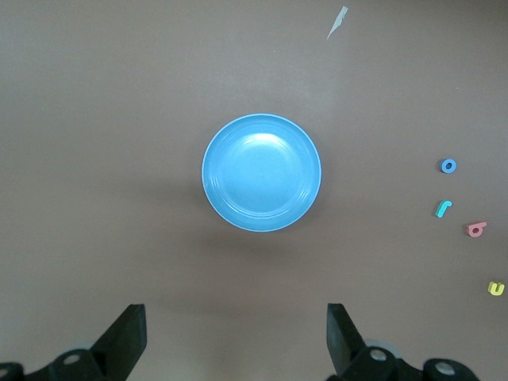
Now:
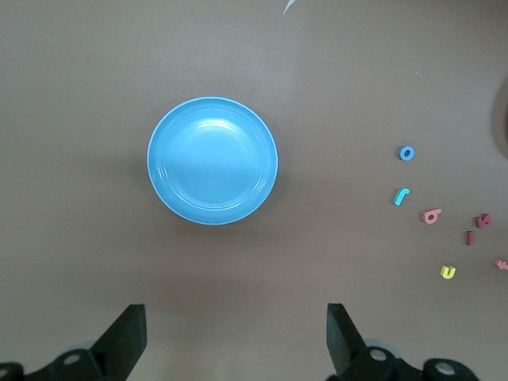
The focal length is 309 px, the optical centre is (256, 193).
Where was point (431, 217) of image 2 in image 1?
[476, 230]
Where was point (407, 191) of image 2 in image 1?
[449, 204]
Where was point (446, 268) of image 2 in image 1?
[494, 284]
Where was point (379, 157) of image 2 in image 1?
[419, 170]
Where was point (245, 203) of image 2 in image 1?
[289, 212]
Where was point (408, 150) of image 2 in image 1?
[450, 163]
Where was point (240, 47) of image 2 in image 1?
[287, 69]
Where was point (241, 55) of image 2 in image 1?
[288, 76]
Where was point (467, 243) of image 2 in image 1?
out of view
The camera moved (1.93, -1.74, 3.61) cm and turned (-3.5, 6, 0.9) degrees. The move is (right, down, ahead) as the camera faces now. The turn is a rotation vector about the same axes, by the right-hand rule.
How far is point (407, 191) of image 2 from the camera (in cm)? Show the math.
Match in image 1: (449, 204)
Lens distortion: small
With the camera's turn undone = (449, 204) rotated by (3.5, -6, -0.9) degrees = (407, 182)
Parallax in y = 182 - 191 = -9 px, too small to triangulate
Estimated depth ~ 53.7 cm
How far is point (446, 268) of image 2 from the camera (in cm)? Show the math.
Match in image 1: (494, 284)
Lens distortion: small
With the camera's turn undone = (494, 284) rotated by (3.5, -6, -0.9) degrees = (444, 255)
Parallax in y = 255 - 268 = -13 px
Pixels from centre = 255 - 193 = 62 px
Depth = (focal length * move down - pixels from centre * move ahead) / parallax = (309 * (-1.74) - 62 * 3.61) / (-13) = (-537.66 - 223.82) / (-13) = -761.48 / (-13) = 58.6 cm
